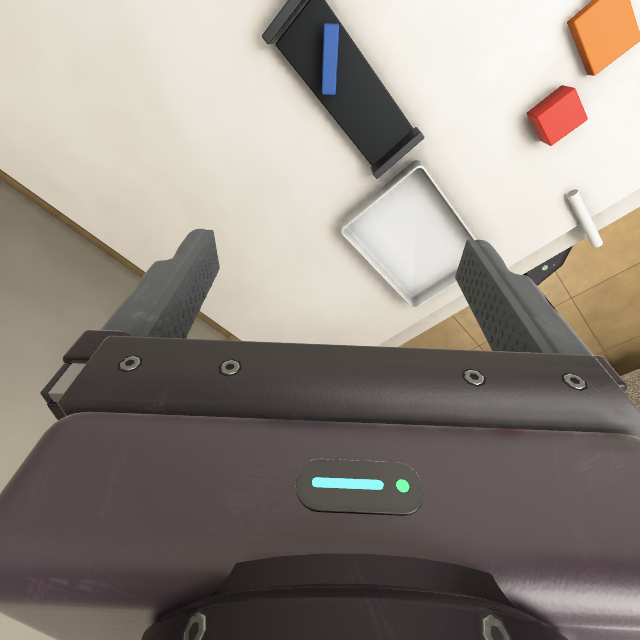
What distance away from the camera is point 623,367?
6.520 ft

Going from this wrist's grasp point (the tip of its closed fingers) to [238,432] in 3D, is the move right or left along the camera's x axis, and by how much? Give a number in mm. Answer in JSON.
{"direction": "left", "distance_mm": 22}

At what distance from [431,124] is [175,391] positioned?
570 mm

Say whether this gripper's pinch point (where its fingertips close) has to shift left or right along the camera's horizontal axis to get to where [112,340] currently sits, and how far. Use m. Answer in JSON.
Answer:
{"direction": "left", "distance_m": 0.055}

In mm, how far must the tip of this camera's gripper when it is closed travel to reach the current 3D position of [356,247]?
457

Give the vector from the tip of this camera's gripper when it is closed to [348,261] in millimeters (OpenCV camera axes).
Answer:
(45, -80, 500)

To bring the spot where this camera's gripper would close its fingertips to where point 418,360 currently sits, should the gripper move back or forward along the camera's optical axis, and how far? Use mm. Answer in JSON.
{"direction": "back", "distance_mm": 85}

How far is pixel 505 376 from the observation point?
73mm

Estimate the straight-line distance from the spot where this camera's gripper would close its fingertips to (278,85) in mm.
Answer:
448

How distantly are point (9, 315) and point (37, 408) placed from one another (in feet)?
1.14

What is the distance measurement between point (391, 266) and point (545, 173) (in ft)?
0.91

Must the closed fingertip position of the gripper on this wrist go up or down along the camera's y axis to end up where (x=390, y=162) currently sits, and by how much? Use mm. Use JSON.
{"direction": "up", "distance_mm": 201}

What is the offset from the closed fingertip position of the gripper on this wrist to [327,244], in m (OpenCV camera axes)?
(0.005, -0.108, 0.479)

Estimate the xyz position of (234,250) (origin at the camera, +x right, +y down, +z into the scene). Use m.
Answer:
(-0.159, -0.130, 0.655)

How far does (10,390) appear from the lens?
1091mm

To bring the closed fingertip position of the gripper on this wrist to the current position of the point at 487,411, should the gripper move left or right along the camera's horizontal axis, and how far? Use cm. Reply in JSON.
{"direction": "right", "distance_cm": 2.3}

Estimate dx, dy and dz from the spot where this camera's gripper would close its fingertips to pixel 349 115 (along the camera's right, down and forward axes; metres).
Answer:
(0.033, -0.256, 0.330)

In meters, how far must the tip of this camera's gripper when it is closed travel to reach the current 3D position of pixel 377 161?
0.43

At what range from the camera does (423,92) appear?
1.604ft

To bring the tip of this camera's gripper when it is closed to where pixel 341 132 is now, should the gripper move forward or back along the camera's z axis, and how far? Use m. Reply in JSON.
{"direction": "forward", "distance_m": 0.363}
